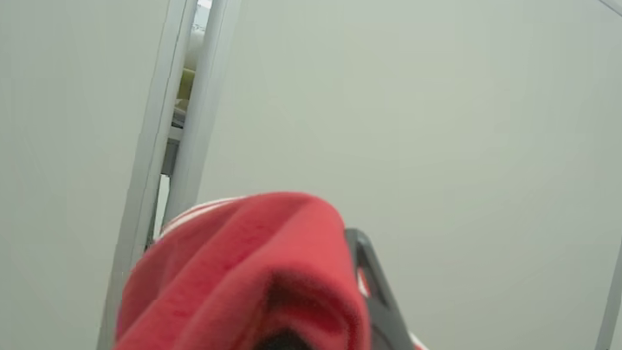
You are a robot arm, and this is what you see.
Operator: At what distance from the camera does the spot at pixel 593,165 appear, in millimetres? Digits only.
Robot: 889
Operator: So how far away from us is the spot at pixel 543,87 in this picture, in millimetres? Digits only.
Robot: 811
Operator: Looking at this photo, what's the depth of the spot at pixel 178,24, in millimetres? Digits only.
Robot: 544
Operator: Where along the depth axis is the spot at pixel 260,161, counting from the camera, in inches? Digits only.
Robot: 23.6
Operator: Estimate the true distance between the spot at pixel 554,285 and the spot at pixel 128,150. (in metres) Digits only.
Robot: 0.860
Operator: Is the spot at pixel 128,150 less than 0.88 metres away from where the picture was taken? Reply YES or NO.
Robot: YES.
